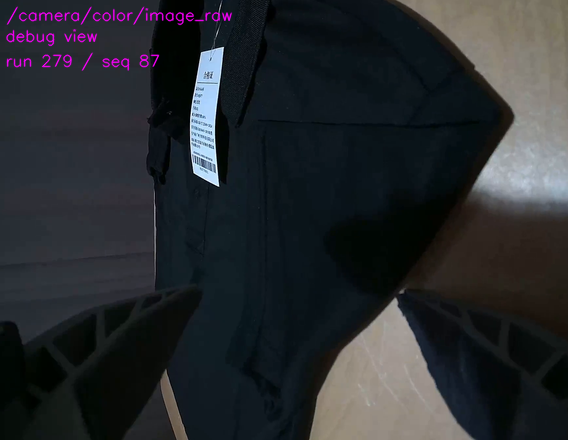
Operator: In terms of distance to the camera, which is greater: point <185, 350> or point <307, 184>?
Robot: Point <185, 350>
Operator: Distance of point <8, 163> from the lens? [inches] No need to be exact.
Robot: 35 in
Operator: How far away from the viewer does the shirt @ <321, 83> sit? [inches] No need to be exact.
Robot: 6 in
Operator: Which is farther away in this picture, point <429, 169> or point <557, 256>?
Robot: Point <429, 169>
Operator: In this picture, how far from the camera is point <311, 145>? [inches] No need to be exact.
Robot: 6 in
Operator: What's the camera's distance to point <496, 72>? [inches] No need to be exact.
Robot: 3 in
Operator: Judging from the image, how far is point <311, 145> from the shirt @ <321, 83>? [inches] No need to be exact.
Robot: 1 in
